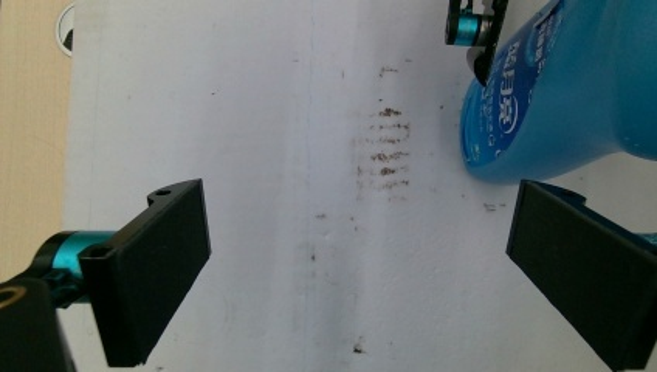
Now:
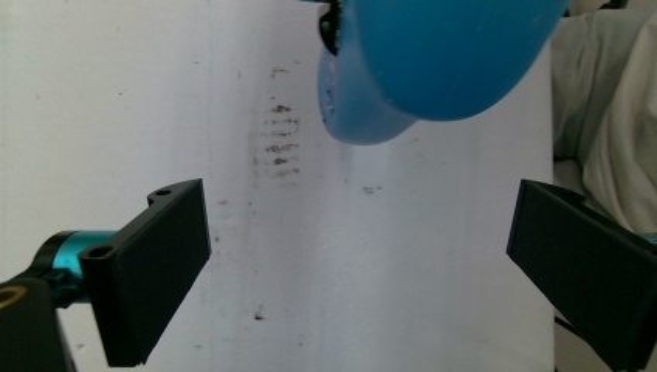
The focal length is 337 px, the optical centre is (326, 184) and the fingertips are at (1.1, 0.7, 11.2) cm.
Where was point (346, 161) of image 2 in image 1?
[463, 174]
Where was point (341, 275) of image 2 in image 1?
[456, 305]
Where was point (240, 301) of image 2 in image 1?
[338, 330]
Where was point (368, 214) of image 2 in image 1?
[488, 235]
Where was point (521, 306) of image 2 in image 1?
out of view
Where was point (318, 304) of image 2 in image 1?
[428, 339]
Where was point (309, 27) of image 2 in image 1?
[422, 22]
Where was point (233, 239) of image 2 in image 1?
[331, 258]
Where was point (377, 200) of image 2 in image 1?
[499, 219]
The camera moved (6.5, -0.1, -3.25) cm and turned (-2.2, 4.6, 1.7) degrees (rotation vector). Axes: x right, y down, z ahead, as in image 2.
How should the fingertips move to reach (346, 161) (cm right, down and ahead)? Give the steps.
Same point in image 1: (463, 174)
Lens distortion: small
Corrected for the turn = (463, 174) rotated by (2.2, -4.6, -1.7) degrees = (432, 158)
Shift in x = 432 − 346 = 86 px
Pixels from centre = 432 − 326 = 106 px
Depth = (focal length × move right − pixels from centre × move ahead) / shift = (337 × 6.5 − 106 × (-3.25)) / 86 = (2190.5 − (-344.5)) / 86 = 2535 / 86 = 29.5 cm
Right of the camera = (x − centre x) × depth / focal length = (346 − 326) × 29.5 / 337 = 1.8 cm
Down from the camera = (y − centre y) × depth / focal length = (161 − 184) × 29.5 / 337 = -2.0 cm
Offset = (right, down, depth) − fingertips = (1.8, -2.0, 29.5) − (1.1, 0.7, 11.2) = (0.7, -2.7, 18.3) cm
Between the fingers? no
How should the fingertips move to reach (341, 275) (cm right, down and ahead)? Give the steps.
Same point in image 1: (456, 305)
Lens distortion: small
Corrected for the turn = (456, 305) rotated by (2.2, -4.6, -1.7) degrees = (428, 284)
Shift in x = 428 − 341 = 87 px
Pixels from centre = 428 − 326 = 102 px
Depth = (focal length × move right − pixels from centre × move ahead) / shift = (337 × 6.5 − 102 × (-3.25)) / 87 = (2190.5 − (-331.5)) / 87 = 2522 / 87 = 29.0 cm
Right of the camera = (x − centre x) × depth / focal length = (341 − 326) × 29.0 / 337 = 1.3 cm
Down from the camera = (y − centre y) × depth / focal length = (275 − 184) × 29.0 / 337 = 7.8 cm
Offset = (right, down, depth) − fingertips = (1.3, 7.8, 29.0) − (1.1, 0.7, 11.2) = (0.2, 7.1, 17.8) cm
Between the fingers? no
